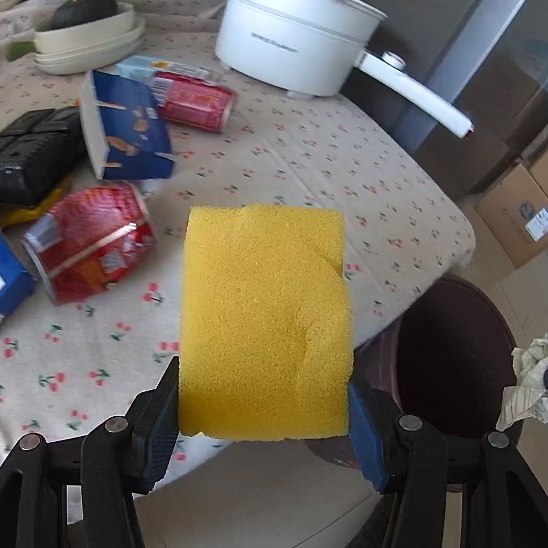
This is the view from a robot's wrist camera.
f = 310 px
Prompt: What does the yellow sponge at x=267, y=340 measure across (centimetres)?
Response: Approximately 5.8 centimetres.

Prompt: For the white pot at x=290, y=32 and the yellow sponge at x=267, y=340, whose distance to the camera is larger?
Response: The white pot.

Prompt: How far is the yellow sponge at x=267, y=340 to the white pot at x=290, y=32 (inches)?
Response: Approximately 15.2 inches.

